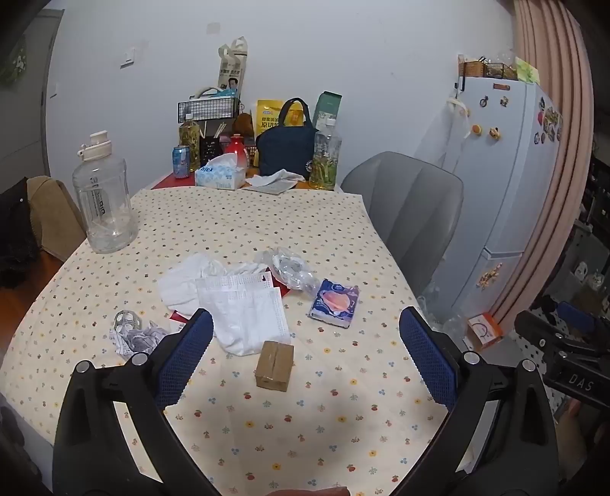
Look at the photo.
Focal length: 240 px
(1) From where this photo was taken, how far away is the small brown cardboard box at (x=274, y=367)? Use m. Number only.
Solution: 0.203
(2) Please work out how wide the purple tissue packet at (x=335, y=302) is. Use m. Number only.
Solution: 0.054
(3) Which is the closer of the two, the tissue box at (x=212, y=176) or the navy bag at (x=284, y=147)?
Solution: tissue box
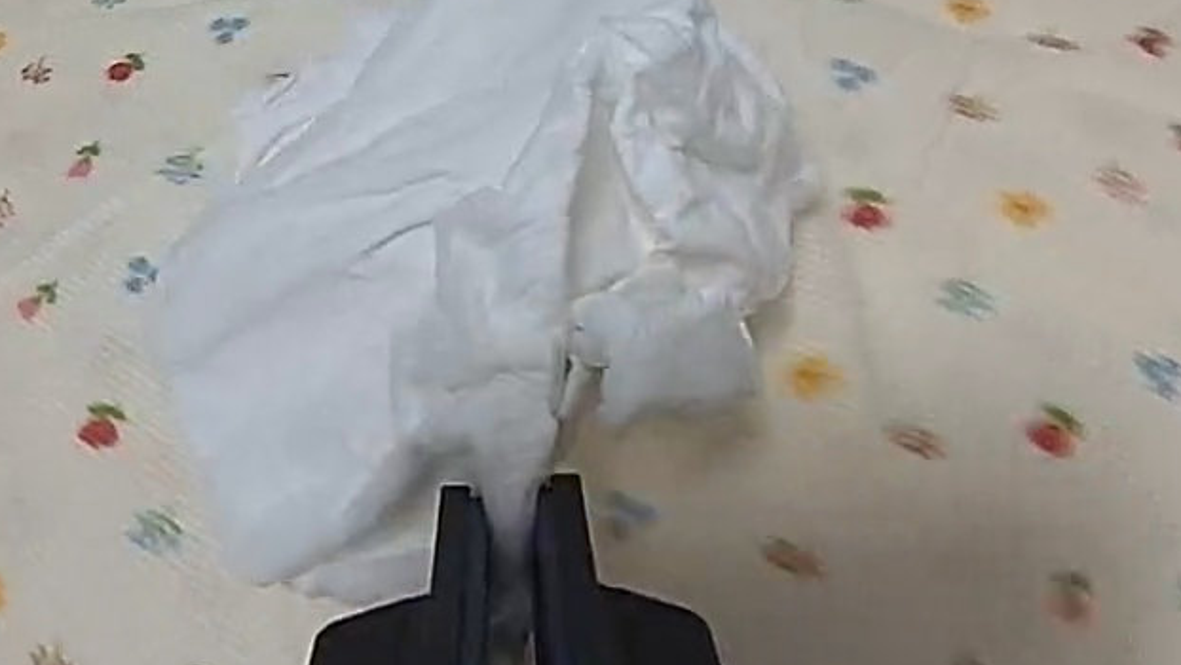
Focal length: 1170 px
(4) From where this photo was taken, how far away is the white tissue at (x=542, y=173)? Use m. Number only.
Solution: 0.139
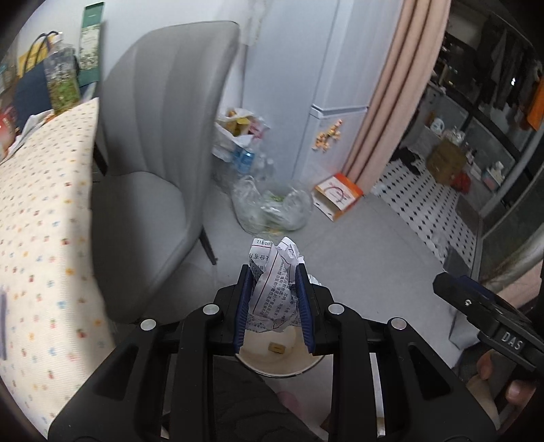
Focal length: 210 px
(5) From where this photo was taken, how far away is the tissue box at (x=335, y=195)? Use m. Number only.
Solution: 1.136
